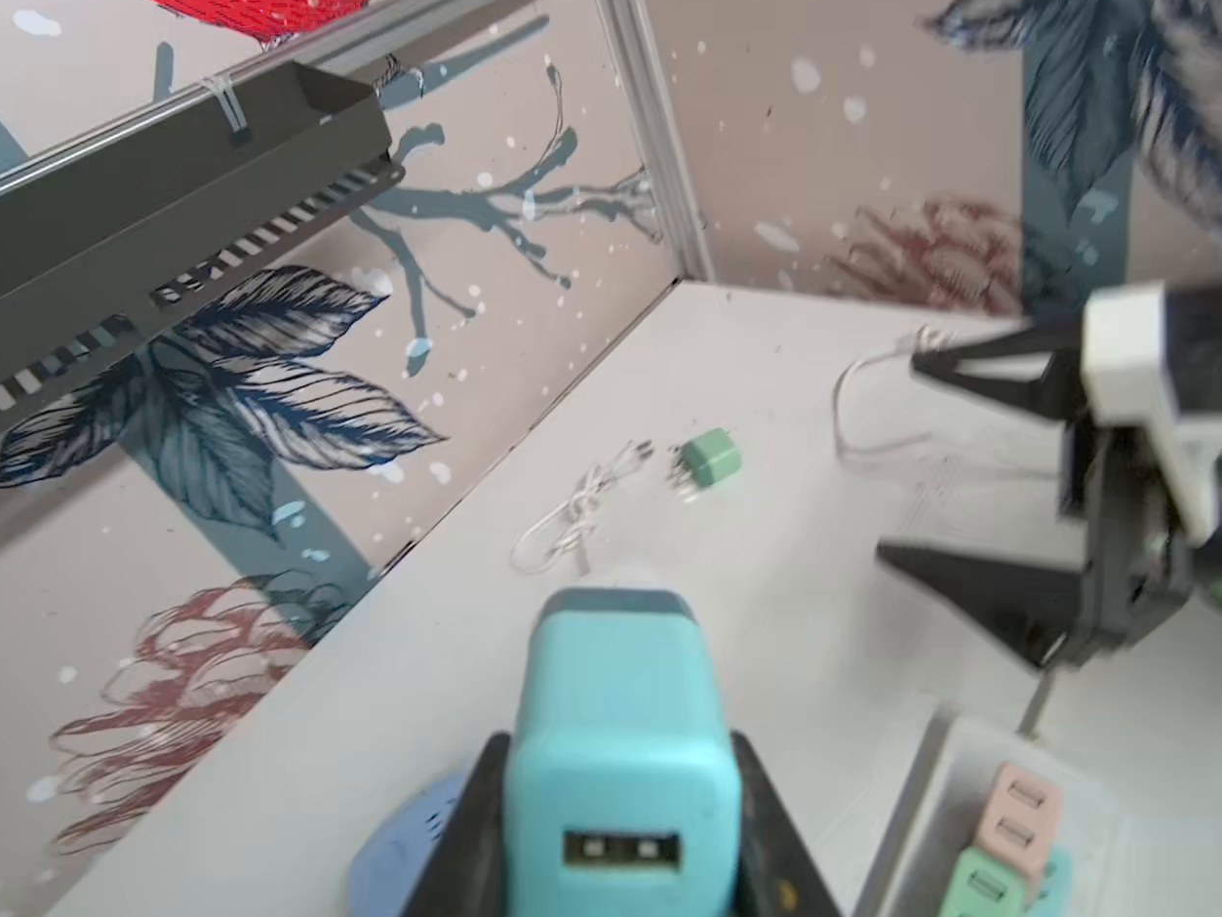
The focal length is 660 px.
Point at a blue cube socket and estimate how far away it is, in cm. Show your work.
Position in the image: (622, 783)
Endpoints: (504, 786), (740, 787)
Size in pixels = sqrt((740 - 504)**2 + (787 - 786)**2) = 236 px
True size ~ 2.5 cm
Depth = focal length * true size / size in pixels = 660 * 2.5 / 236 = 7.0 cm
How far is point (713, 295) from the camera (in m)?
0.880
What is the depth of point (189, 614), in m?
0.576
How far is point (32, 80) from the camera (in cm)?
45.4
